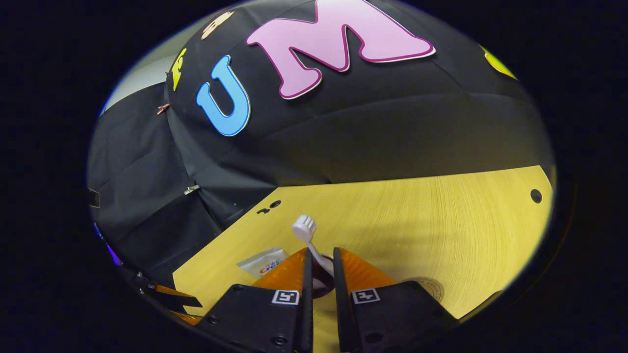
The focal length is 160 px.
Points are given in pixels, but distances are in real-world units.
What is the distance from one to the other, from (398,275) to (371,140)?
0.302m

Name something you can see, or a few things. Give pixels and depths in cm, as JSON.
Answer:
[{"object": "toothbrush handle", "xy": [316, 255], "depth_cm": 12.8}]

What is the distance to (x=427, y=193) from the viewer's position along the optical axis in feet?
0.937

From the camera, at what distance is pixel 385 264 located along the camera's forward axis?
196 mm

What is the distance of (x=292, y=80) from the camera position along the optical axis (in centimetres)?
28.1

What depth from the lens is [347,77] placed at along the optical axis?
237 millimetres

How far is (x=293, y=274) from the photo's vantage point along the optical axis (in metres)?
0.093

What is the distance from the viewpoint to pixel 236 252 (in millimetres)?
383

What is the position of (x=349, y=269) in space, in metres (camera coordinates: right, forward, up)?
(0.025, 0.097, -0.074)

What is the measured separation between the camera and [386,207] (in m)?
0.317

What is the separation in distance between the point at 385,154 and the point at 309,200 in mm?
283

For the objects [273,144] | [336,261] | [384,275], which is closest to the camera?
[384,275]

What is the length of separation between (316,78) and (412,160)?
29.3 cm

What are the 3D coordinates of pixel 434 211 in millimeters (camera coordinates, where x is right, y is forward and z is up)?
(232, 235, -66)

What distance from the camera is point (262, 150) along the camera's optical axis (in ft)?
1.660

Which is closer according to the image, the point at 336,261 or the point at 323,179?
the point at 336,261

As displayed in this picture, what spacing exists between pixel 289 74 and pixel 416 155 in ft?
1.151

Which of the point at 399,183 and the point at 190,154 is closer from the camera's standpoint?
the point at 399,183
